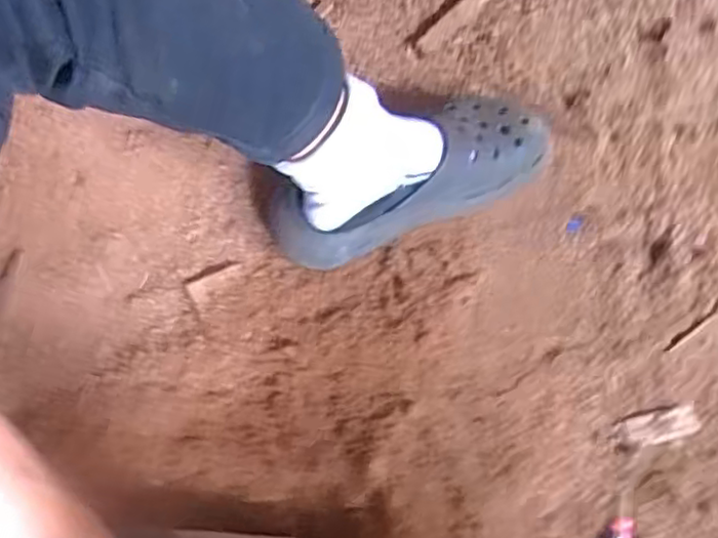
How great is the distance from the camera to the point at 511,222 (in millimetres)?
665

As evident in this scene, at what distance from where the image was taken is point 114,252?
61.8 centimetres

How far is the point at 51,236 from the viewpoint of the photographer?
2.023 ft

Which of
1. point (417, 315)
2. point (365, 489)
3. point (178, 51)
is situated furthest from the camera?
point (417, 315)

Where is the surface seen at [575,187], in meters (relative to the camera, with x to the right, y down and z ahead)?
(0.202, -0.077, 0.682)

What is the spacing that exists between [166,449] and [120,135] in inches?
11.62

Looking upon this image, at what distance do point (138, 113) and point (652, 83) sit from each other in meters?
0.535

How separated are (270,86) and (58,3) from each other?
0.495 feet

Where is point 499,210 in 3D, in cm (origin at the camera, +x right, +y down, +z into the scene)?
(12.8, -5.4, 66.3)

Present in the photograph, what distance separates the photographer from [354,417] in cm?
57.5

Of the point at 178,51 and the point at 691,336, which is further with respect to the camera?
the point at 691,336

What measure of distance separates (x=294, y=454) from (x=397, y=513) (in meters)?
0.092

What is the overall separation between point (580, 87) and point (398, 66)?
18.1 centimetres

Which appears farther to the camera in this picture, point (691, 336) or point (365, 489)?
point (691, 336)

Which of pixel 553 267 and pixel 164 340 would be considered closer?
pixel 164 340

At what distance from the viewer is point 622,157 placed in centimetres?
69.7

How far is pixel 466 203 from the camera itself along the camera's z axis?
0.636m

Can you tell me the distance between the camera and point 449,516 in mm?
542

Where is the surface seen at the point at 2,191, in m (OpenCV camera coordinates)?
(-0.330, -0.072, 0.624)

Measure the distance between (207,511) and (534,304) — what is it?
33.3cm

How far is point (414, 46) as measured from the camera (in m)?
0.720

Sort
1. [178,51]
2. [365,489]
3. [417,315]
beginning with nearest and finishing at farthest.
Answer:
[178,51], [365,489], [417,315]

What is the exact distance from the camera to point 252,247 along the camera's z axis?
2.078 feet
